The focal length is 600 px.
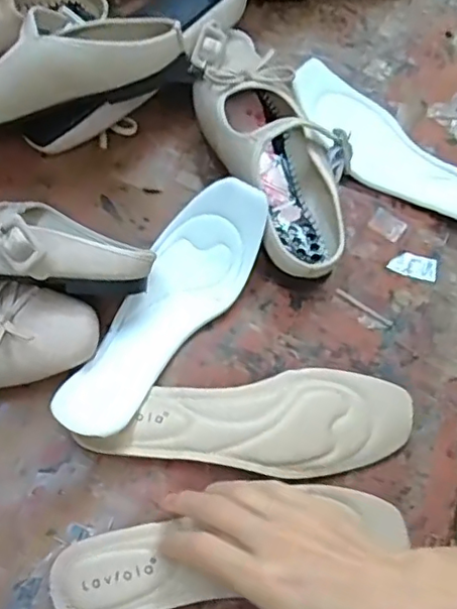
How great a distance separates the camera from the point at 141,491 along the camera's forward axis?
15.73 inches

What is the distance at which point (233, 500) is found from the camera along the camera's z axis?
13.99 inches

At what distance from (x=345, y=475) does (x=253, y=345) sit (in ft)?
0.38

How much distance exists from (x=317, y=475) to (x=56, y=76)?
33.3 cm

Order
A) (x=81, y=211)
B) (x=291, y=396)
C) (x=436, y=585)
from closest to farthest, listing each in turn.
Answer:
(x=436, y=585) < (x=291, y=396) < (x=81, y=211)

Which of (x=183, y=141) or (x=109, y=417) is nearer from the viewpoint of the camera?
(x=109, y=417)

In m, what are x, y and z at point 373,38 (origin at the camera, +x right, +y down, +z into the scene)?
(0.138, -0.255, 0.623)

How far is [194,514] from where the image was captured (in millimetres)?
358

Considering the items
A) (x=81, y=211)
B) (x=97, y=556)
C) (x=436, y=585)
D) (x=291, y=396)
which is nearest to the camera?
(x=436, y=585)

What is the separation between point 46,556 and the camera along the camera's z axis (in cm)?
37.5

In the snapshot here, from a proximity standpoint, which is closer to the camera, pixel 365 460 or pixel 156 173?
pixel 365 460

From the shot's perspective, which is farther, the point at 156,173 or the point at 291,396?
the point at 156,173

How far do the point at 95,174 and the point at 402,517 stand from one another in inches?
13.95

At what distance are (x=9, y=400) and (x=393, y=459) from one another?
277 mm

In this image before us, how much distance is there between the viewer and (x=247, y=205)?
0.45m

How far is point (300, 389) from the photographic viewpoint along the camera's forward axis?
0.43 meters

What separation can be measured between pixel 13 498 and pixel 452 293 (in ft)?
1.21

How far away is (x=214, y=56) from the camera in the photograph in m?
0.52

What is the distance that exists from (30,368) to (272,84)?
31.1 centimetres

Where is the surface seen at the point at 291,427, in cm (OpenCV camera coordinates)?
(4.3, 8.6, 42.0)

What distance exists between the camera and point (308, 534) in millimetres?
333

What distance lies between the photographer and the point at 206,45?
51.3 cm

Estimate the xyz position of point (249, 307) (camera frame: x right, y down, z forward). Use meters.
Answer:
(0.016, 0.003, 0.473)
